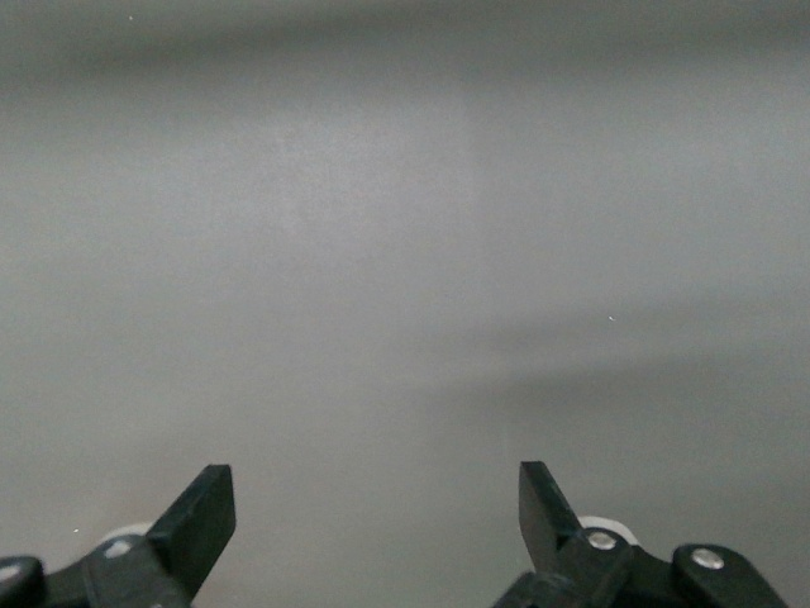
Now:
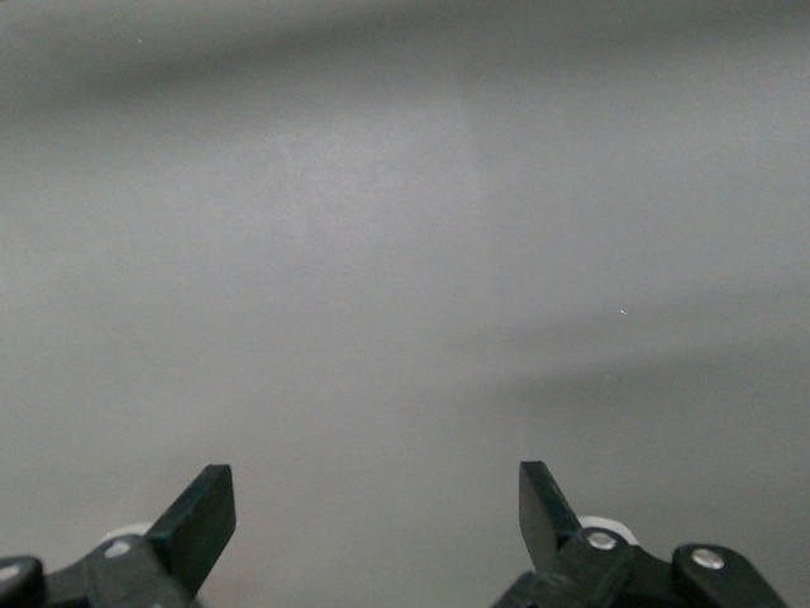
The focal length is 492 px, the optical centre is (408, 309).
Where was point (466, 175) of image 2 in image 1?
[463, 175]
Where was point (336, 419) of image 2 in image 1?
[321, 417]
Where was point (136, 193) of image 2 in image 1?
[121, 177]
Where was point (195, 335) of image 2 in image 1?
[178, 326]
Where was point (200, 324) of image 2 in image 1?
[184, 316]
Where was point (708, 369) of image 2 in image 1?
[690, 377]
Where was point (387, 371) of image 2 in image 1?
[376, 370]
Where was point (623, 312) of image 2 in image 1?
[611, 318]
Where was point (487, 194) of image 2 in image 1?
[483, 196]
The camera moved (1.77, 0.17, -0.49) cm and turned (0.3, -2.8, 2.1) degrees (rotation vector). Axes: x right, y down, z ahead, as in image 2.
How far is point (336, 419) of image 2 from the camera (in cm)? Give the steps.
Match in image 1: (321, 417)
Lens distortion: small
Corrected for the turn = (321, 417) rotated by (-0.3, 2.8, -2.1) degrees = (350, 422)
Shift in x = 350 - 336 = 14 px
Pixels from centre = 350 - 408 = -58 px
Depth = (focal length * move right - pixels from centre * move ahead) / shift = (492 * 1.77 - (-58) * (-0.49)) / 14 = (870.84 - 28.42) / 14 = 842.42 / 14 = 60.2 cm
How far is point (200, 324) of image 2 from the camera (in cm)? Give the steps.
Match in image 1: (184, 316)
Lens distortion: small
Corrected for the turn = (184, 316) rotated by (-0.3, 2.8, -2.1) degrees = (213, 326)
Shift in x = 213 - 200 = 13 px
Pixels from centre = 213 - 408 = -195 px
Depth = (focal length * move right - pixels from centre * move ahead) / shift = (492 * 1.77 - (-195) * (-0.49)) / 13 = (870.84 - 95.55) / 13 = 775.29 / 13 = 59.6 cm
